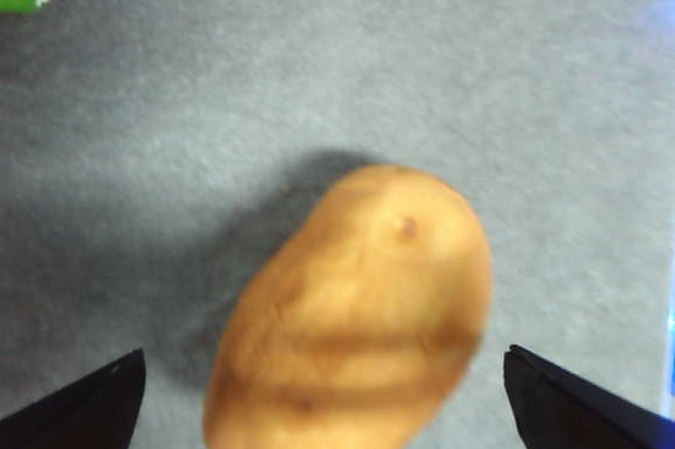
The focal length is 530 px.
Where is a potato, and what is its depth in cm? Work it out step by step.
Position in the image: (353, 329)
Edge pixels: (261, 270), (442, 406)
Size in pixels = √((442 − 261)² + (406 − 270)²) = 226 px
Physical size ≈ 5.7 cm
Distance from the camera = focal length × physical size / size in pixels = 530 × 5.7 / 226 = 13.4 cm
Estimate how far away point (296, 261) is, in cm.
13.1
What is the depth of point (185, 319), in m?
0.175
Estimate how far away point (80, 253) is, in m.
0.171
